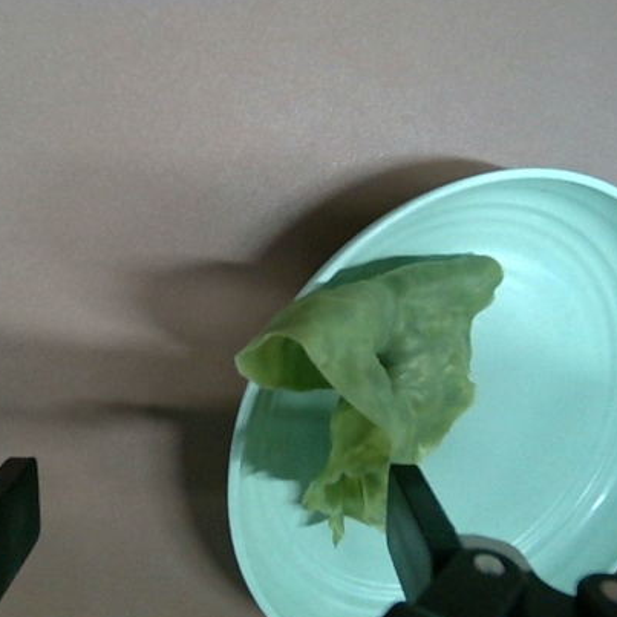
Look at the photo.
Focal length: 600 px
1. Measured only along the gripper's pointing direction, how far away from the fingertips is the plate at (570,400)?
Only counting the approach direction, the plate at (570,400) is forward of the fingertip plane by 7.5 cm.
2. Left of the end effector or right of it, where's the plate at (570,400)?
For alignment with the plate at (570,400), the direction of travel is right.
